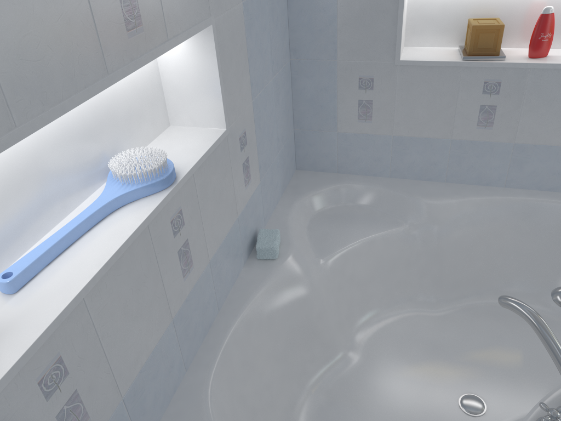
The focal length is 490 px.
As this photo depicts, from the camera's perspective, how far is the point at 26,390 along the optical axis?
83 centimetres

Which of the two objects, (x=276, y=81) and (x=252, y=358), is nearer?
(x=252, y=358)

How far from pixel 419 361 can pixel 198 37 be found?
1.46 meters

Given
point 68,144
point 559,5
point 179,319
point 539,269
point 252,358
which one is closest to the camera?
point 68,144

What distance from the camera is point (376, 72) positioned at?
6.77 ft

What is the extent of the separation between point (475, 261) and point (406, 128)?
0.67 meters

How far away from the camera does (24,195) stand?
1.03 m

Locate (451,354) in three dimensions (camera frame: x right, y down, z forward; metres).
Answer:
(0.69, 0.58, 1.95)

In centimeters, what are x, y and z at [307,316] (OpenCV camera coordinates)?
(10, 40, 185)

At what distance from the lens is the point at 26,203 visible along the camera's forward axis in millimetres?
1035

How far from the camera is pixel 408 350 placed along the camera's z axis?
6.53 ft

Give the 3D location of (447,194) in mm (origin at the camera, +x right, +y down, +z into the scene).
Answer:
(746, -72, 2165)

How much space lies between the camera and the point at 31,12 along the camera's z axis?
76cm

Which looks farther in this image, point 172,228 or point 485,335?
point 485,335

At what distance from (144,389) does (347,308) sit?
1.05 m

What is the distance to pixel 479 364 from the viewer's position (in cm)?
191

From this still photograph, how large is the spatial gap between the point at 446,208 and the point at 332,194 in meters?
0.51

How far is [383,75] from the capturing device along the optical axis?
2.06 m

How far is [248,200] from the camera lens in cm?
181

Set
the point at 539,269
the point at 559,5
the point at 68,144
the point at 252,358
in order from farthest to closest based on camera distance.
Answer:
the point at 539,269
the point at 559,5
the point at 252,358
the point at 68,144

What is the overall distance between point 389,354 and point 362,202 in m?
0.70

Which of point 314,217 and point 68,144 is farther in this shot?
point 314,217

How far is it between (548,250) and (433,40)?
3.42 feet
